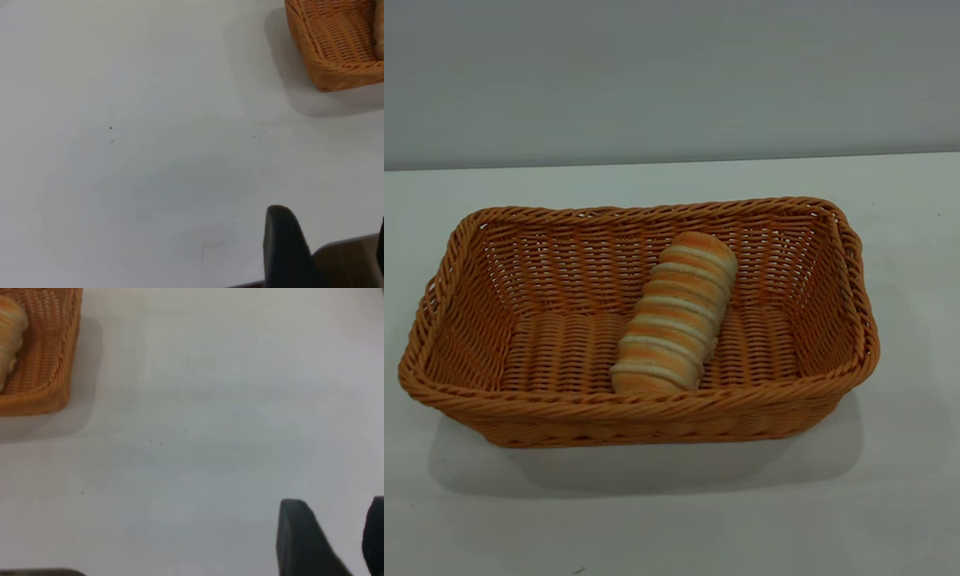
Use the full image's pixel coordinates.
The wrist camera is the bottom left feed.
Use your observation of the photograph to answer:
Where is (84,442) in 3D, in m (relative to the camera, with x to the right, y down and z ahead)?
(-0.133, 0.010, 0.466)

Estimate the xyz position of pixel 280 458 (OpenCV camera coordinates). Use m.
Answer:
(0.112, 0.029, 0.449)

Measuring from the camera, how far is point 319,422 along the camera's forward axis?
1.541 feet

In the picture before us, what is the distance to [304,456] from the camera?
450 millimetres

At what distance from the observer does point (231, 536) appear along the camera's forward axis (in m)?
0.409

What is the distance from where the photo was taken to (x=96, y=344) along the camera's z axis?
21.13 inches

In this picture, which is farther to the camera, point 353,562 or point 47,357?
point 47,357

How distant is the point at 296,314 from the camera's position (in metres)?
0.552

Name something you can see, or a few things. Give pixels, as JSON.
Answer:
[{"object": "basket", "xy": [50, 366]}]

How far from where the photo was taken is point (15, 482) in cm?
44.4

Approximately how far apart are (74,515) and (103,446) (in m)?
0.090

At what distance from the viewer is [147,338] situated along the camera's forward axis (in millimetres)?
540

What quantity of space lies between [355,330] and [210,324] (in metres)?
0.209

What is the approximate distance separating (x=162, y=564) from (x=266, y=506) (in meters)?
0.134

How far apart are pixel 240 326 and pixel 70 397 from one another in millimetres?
266

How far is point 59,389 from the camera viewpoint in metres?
0.410

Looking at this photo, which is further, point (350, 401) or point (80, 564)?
point (350, 401)
